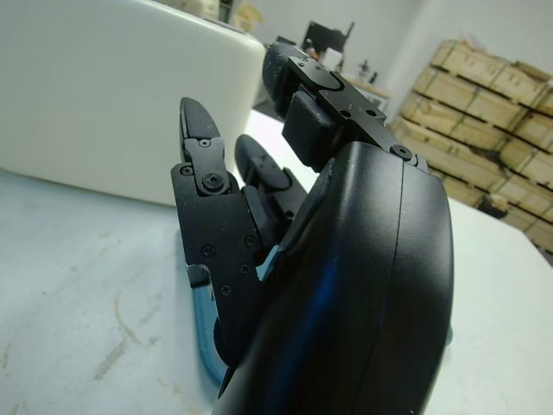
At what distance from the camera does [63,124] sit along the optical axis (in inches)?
7.75

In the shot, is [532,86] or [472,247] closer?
[472,247]

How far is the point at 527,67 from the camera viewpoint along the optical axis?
236.2 centimetres

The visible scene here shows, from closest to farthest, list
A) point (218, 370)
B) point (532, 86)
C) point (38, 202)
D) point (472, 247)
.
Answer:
point (218, 370) < point (38, 202) < point (472, 247) < point (532, 86)

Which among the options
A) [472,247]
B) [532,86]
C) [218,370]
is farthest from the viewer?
[532,86]

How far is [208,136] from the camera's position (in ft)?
0.33

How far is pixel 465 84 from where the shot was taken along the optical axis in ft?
8.38

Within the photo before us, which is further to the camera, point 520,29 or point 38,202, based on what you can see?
point 520,29

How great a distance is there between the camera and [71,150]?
0.686 ft

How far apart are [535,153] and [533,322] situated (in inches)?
117.54

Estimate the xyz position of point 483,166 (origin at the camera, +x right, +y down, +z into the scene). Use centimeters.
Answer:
(217.0, -38.5, 261.3)

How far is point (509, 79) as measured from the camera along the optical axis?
2.43 meters

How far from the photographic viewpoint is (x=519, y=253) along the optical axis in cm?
49.6

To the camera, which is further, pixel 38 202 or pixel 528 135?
pixel 528 135

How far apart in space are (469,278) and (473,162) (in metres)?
2.95

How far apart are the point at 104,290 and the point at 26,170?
0.13 metres

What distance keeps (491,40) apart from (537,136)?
1068 mm

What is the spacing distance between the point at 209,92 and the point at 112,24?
0.235ft

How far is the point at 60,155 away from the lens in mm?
210

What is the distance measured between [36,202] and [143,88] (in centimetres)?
12.7

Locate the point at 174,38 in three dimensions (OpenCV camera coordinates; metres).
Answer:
(-0.064, -0.112, 0.175)

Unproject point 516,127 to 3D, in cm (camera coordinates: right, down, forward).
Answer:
(243.3, -75.7, 250.9)

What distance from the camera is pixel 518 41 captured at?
95.53 inches
